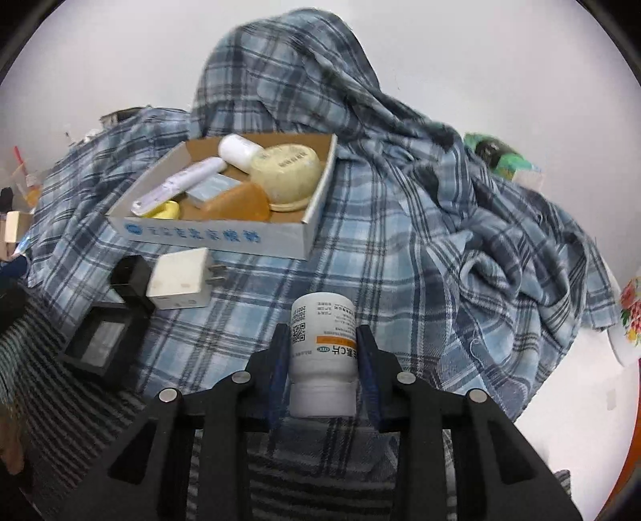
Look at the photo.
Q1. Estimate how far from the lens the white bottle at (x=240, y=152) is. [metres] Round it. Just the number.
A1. 0.27

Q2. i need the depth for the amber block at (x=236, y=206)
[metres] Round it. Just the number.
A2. 0.20

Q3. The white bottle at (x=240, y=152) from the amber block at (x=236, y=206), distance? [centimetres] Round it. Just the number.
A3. 12

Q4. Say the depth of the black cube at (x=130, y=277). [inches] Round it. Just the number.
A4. 6

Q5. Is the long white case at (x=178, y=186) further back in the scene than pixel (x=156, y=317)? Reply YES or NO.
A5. YES

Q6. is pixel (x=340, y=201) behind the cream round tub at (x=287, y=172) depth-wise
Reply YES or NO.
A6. YES

